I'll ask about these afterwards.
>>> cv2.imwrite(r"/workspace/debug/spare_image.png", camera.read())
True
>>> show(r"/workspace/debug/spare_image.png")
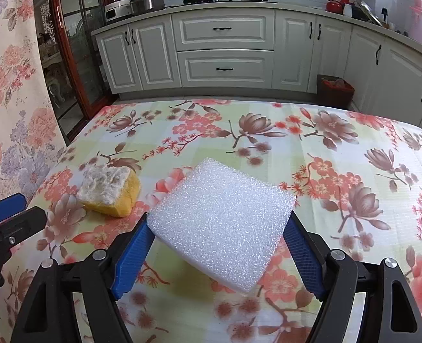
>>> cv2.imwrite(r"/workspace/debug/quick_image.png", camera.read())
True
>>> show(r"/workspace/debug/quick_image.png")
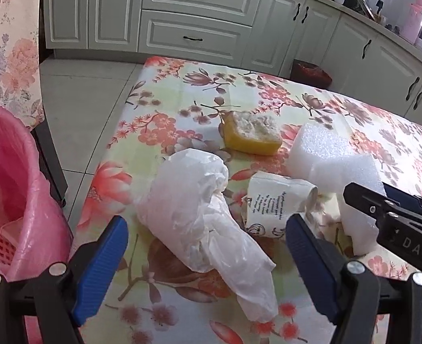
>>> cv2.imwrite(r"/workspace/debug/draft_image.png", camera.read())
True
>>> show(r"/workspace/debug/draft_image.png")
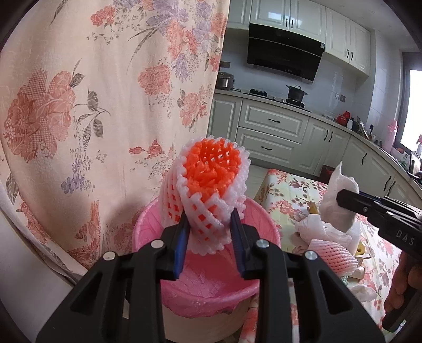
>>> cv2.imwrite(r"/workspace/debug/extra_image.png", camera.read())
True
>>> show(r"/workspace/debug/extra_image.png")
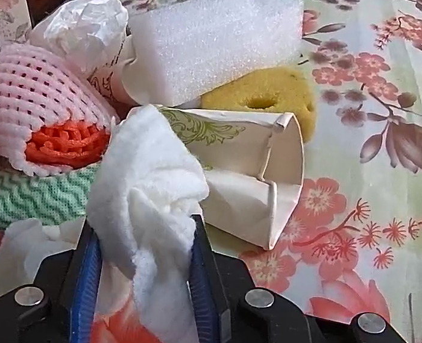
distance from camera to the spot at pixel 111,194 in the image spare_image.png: 17.1 cm
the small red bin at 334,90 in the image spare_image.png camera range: 104.1 cm
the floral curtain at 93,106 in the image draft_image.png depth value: 17.2 cm
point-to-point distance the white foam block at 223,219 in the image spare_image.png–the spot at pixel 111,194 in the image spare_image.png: 12.3 cm
